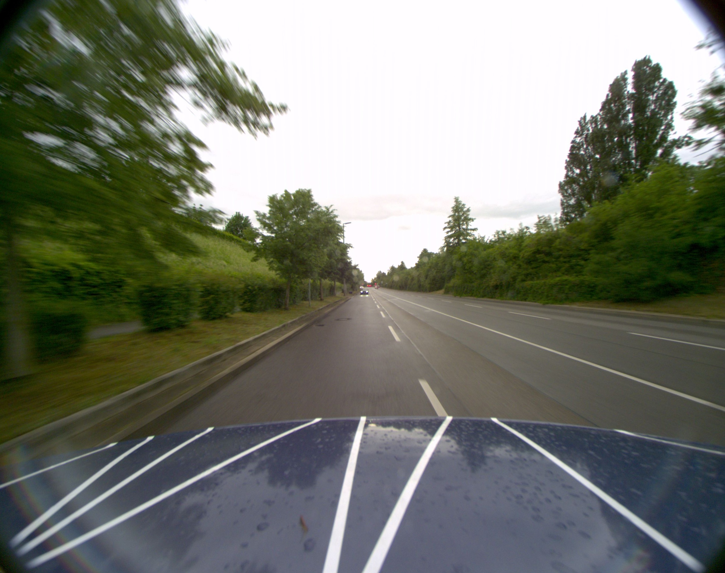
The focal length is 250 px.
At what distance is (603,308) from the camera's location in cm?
1271

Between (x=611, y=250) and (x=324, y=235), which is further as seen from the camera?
(x=611, y=250)

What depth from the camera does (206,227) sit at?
13.1ft

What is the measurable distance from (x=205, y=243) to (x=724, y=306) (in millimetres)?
16284

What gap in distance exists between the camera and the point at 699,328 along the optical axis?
26.6ft

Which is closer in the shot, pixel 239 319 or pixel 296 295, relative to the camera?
pixel 239 319

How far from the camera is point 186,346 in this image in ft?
18.8

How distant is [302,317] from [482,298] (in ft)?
61.5

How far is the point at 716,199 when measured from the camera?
974 centimetres

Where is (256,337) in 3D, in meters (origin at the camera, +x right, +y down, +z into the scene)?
(-2.94, 1.33, 6.99)

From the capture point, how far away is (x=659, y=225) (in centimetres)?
1048

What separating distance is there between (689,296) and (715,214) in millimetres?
3770

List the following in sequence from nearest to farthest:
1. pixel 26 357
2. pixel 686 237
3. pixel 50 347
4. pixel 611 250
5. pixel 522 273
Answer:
pixel 26 357 < pixel 50 347 < pixel 686 237 < pixel 611 250 < pixel 522 273

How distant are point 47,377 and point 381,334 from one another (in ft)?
25.0

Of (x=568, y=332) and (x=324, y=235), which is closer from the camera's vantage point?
(x=568, y=332)

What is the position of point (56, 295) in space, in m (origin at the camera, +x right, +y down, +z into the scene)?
(-7.90, 0.15, 6.53)

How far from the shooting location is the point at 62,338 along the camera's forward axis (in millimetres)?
3975

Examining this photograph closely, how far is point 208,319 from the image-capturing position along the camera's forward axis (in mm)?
7745

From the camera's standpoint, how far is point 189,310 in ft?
21.4

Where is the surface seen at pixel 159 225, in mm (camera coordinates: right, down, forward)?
(-3187, -998, 3977)

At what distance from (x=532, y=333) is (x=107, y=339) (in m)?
11.9

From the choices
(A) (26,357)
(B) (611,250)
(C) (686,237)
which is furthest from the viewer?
(B) (611,250)

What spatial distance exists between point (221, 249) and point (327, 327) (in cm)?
2042
